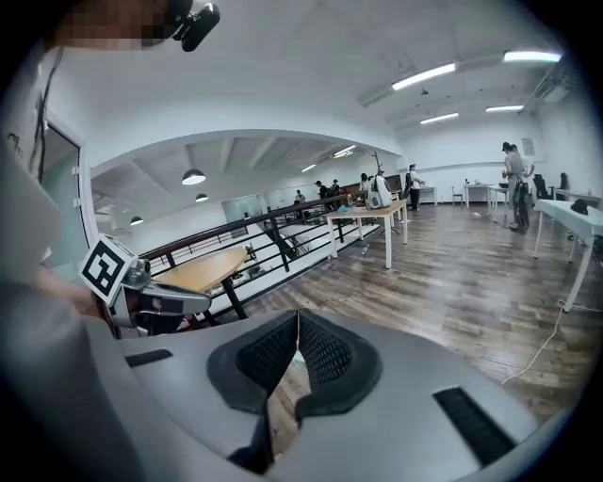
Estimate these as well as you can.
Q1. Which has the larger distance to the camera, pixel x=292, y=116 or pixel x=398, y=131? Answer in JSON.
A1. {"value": "pixel x=398, y=131"}

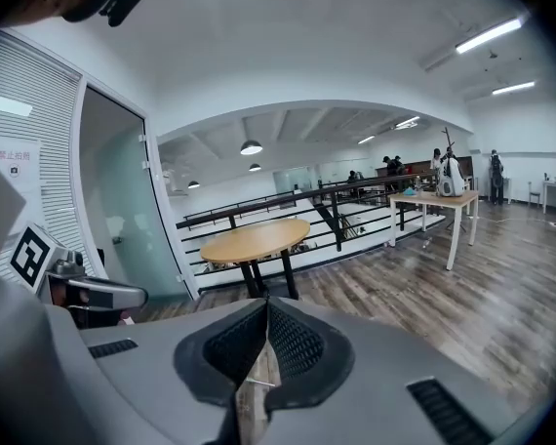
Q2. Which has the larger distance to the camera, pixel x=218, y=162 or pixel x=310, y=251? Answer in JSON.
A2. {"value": "pixel x=218, y=162"}

